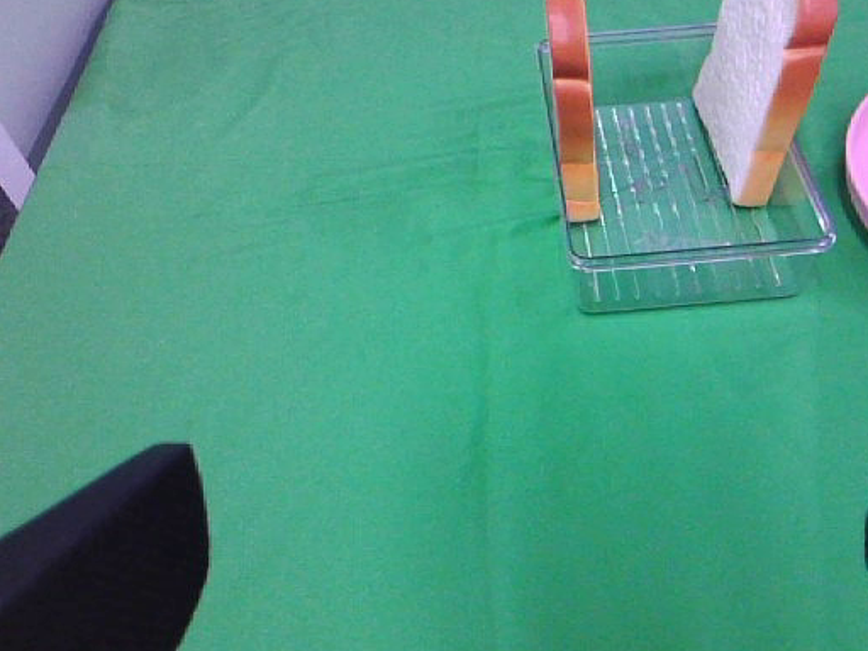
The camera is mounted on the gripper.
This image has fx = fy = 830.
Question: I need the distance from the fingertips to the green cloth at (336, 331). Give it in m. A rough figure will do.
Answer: 0.35

